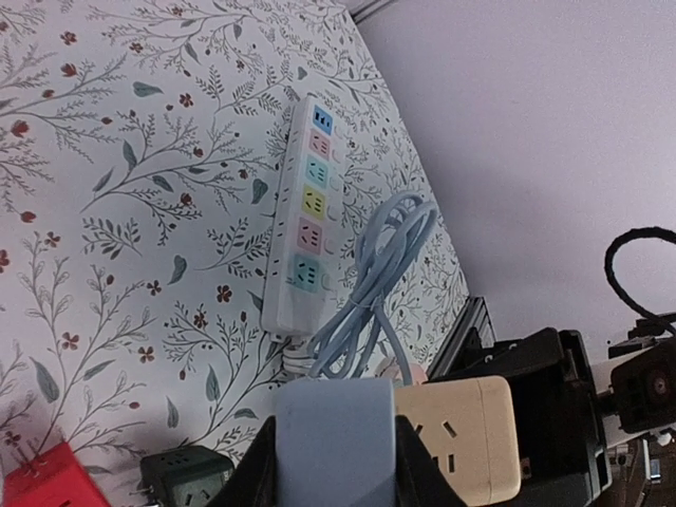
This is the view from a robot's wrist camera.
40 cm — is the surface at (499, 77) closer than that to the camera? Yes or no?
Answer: No.
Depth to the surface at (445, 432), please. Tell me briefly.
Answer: The distance between the lens and the surface at (445, 432) is 12.8 cm.
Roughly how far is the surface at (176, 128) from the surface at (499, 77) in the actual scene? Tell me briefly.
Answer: The 3D distance between the surface at (176, 128) and the surface at (499, 77) comes to 62.6 cm.
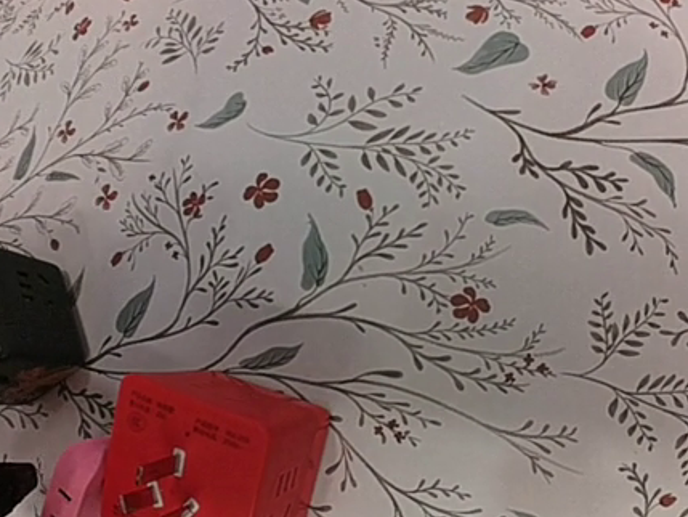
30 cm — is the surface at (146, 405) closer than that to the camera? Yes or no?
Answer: Yes.
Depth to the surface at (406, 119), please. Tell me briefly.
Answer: The distance between the lens and the surface at (406, 119) is 23.3 cm.
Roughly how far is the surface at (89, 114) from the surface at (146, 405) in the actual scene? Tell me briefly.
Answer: The 3D distance between the surface at (89, 114) and the surface at (146, 405) comes to 19.8 cm.
